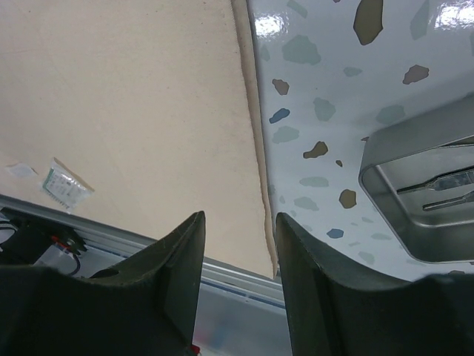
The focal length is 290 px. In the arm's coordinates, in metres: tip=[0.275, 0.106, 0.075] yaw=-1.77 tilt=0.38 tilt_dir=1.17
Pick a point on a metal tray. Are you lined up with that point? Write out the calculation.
Metal tray: at (430, 144)
Going straight down, the gripper lands at: (279, 140)
Offset right in the image ≈ 0.074 m
Offset up in the image ≈ 0.041 m
Image right, in the arm's axes = (cos(yaw), sin(yaw)) = (cos(-1.77), sin(-1.77)) = (-0.198, -0.980)
Image up, in the arm's axes = (-sin(yaw), cos(yaw)) = (0.980, -0.198)
Move = offset right × image right + offset up × image up = 0.074 × (-0.198, -0.980) + 0.041 × (0.980, -0.198) = (0.026, -0.081) m
Target = tip + move = (0.275, 0.106) + (0.026, -0.081) = (0.301, 0.025) m
Length of the move = √(0.026² + (-0.081)²) = 0.085 m
Lined up (within 0.02 m)? 0.085 ≥ 0.02, so no
